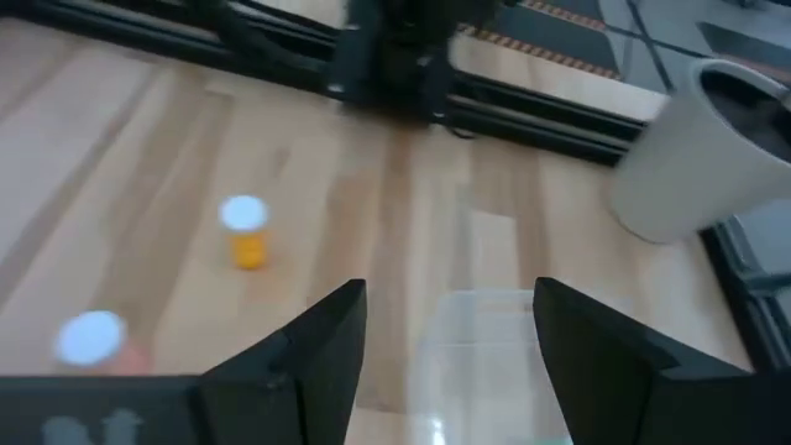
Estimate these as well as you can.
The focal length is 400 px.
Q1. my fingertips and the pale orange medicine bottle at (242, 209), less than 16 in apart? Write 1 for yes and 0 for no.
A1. 1

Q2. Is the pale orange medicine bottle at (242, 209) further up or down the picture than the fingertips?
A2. up

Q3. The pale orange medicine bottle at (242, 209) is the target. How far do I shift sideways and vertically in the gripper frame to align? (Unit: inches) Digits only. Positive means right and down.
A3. -4.2, 0.9

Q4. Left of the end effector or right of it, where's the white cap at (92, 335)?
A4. left

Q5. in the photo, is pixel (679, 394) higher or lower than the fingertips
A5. lower

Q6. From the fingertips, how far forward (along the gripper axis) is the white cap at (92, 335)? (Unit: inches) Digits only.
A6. 2.6

